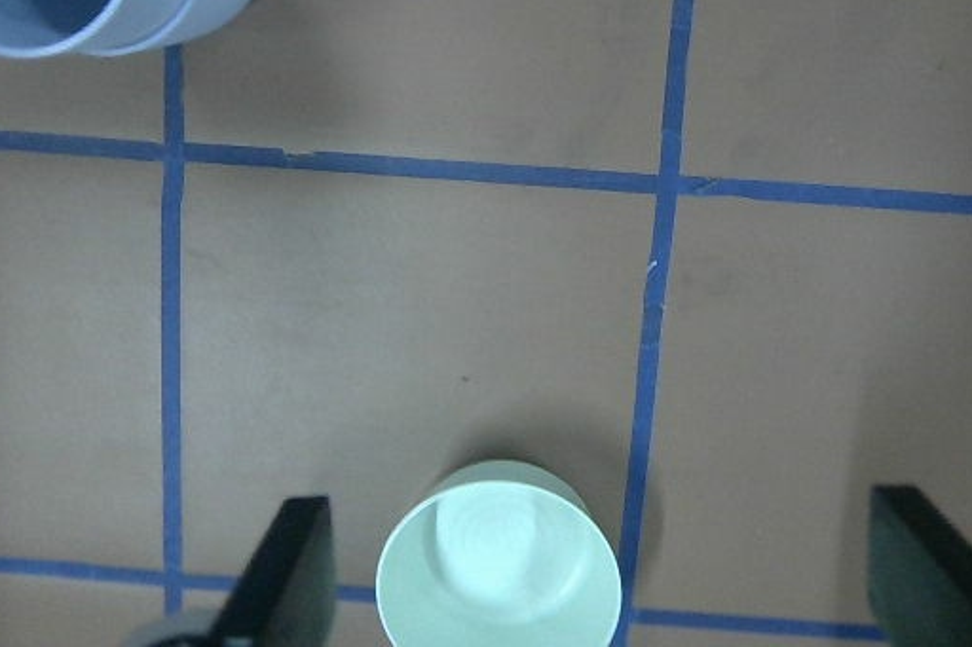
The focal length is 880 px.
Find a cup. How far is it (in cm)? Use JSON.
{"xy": [502, 560], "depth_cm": 46.1}
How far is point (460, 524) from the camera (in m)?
0.46
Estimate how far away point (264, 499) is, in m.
0.46
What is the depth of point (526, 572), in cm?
46.1
